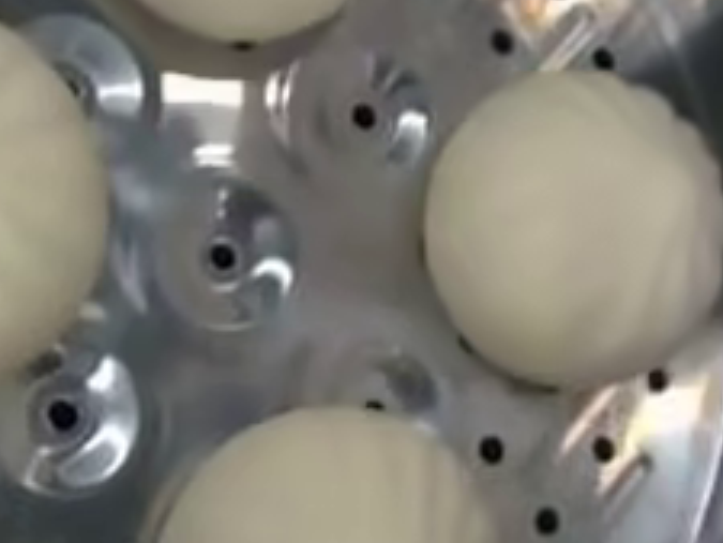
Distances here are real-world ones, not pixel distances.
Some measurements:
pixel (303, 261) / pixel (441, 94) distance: 5.6 cm
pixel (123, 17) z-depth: 24.8 cm
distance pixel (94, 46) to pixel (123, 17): 1.0 cm
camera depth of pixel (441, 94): 26.7 cm
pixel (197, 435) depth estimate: 23.4 cm
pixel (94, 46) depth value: 24.5 cm
